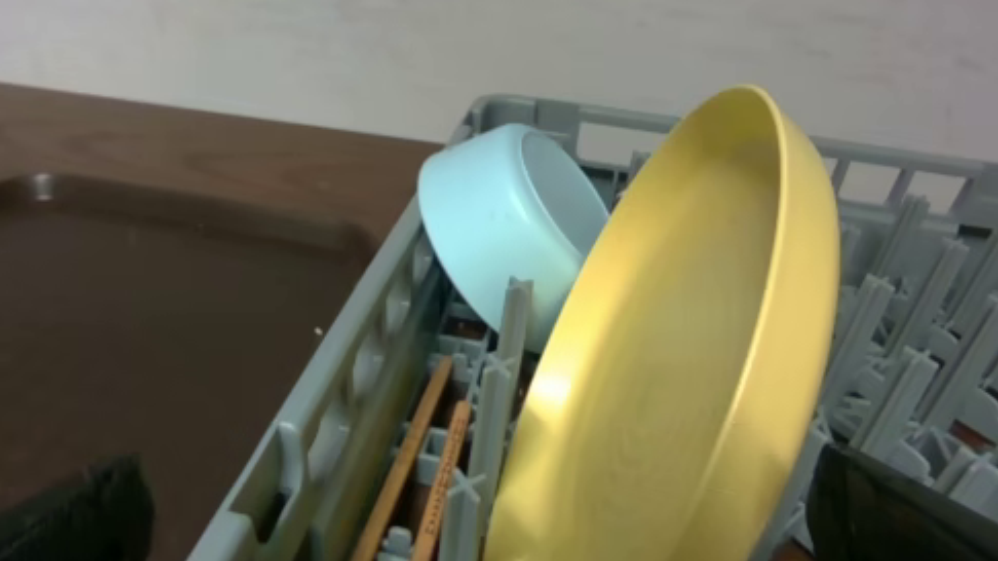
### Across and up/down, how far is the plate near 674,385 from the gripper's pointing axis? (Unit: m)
Go 0.069 metres right and 0.059 metres down.

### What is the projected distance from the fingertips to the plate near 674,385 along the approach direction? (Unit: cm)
About 11.4 centimetres.

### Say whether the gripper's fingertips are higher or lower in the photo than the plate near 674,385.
In the photo, the gripper's fingertips appear lower than the plate near 674,385.

